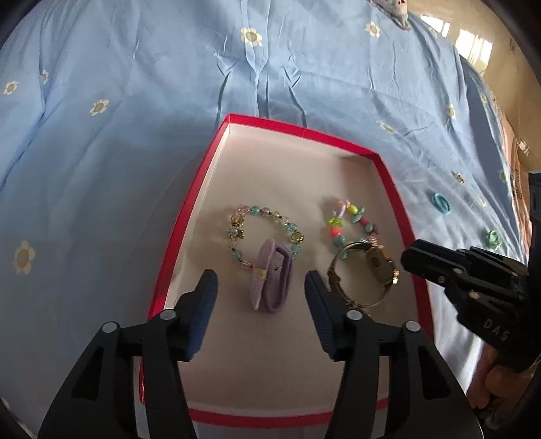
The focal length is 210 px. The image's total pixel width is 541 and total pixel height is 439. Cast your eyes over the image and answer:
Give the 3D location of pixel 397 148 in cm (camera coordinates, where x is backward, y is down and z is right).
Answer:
(-29.1, -12.8, 23.7)

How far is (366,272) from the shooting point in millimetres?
163

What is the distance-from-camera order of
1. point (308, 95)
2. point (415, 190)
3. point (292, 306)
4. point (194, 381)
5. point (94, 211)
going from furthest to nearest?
point (308, 95) > point (415, 190) > point (94, 211) > point (292, 306) > point (194, 381)

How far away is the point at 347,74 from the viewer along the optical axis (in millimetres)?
339

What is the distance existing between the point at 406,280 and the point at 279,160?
0.606 ft

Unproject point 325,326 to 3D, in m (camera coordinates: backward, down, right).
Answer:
(-0.078, 0.044, 0.027)

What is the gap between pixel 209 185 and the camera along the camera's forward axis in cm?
18.8

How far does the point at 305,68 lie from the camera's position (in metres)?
0.327

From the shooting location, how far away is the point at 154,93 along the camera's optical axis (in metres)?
0.291

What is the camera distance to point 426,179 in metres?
0.252

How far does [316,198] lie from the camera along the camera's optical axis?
0.205 m

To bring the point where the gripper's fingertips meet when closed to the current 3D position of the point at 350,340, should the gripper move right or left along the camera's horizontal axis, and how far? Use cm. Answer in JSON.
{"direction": "right", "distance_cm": 3.4}

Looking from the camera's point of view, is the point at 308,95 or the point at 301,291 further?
the point at 308,95

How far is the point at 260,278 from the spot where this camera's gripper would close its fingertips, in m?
0.002

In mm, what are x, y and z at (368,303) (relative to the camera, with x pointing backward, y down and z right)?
(-147, 67, 89)

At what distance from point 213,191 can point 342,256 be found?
12.8 cm

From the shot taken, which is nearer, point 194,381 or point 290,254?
point 194,381

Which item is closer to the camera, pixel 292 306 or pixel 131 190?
pixel 292 306

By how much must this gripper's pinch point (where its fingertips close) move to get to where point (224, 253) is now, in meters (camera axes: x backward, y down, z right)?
(-0.023, -0.011, -0.027)

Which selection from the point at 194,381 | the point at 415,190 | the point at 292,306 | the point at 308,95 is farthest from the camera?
the point at 308,95

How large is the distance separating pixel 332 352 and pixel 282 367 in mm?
68

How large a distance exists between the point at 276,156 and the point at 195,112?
0.560ft

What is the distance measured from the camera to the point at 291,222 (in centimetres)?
18.3

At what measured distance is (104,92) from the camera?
272mm

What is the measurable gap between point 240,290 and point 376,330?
0.096m

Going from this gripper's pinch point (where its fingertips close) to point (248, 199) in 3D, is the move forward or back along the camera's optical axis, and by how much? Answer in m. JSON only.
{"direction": "forward", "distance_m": 0.058}

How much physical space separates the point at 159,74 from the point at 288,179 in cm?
32.6
